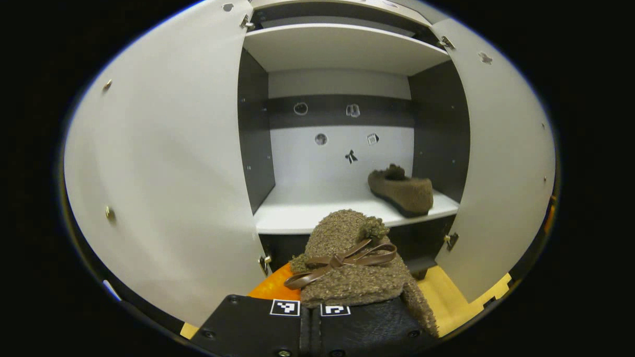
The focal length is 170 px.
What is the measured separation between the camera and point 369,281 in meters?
0.071

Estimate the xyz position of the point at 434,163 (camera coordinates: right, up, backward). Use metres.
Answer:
(0.336, 0.051, -0.393)

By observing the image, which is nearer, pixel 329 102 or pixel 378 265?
pixel 378 265

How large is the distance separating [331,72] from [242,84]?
30.9cm

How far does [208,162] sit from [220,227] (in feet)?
0.300

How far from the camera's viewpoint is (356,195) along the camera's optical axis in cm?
43.0

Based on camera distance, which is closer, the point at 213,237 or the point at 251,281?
the point at 213,237

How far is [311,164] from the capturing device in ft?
1.717

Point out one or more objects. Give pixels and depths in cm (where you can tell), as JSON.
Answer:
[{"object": "open shoe cabinet", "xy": [343, 46]}, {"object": "fuzzy brown shoe", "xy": [351, 260], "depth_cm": 9.1}]

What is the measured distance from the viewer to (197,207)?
13.9 centimetres

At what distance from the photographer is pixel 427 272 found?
0.401 meters

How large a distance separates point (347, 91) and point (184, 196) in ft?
1.681

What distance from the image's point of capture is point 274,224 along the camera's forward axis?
30.4 cm

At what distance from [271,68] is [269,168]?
35.8cm

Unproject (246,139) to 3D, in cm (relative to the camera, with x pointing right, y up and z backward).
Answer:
(-14.4, 9.2, -31.1)

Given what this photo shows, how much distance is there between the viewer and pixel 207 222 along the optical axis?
153 mm

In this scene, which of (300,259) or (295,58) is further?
(295,58)

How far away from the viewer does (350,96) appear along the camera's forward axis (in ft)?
1.498
